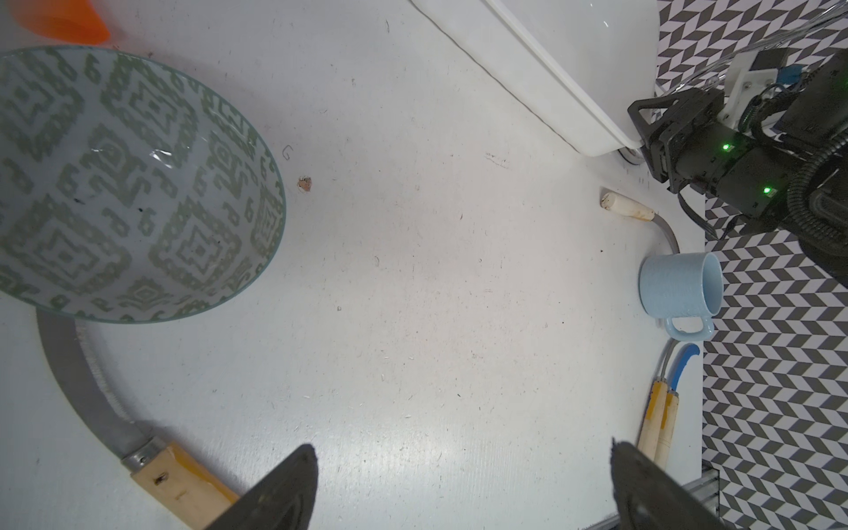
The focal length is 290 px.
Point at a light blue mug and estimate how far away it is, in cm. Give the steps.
Pixel: (679, 283)
Edge pixels: (679, 253), (683, 341)
Size in the image = √((683 - 679)² + (341 - 253)²) = 88 px
Physical size ≈ 13.9 cm
Distance = focal length × physical size / size in the image = 290 × 13.9 / 88 = 45.8 cm
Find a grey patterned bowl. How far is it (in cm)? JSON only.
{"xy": [128, 183], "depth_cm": 16.7}
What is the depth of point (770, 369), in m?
0.588
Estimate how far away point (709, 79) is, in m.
0.541
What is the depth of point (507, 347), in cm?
33.5
